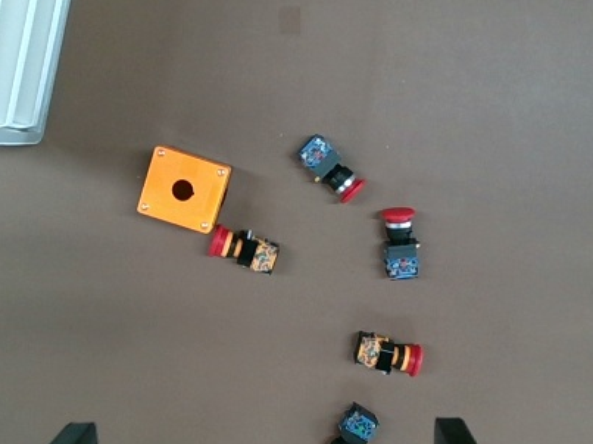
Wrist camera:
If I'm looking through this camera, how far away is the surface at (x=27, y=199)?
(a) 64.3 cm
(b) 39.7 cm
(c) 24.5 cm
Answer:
(a)
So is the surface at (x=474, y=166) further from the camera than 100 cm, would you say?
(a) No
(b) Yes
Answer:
(a)
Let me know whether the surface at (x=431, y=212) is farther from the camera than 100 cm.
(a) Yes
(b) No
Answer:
(b)
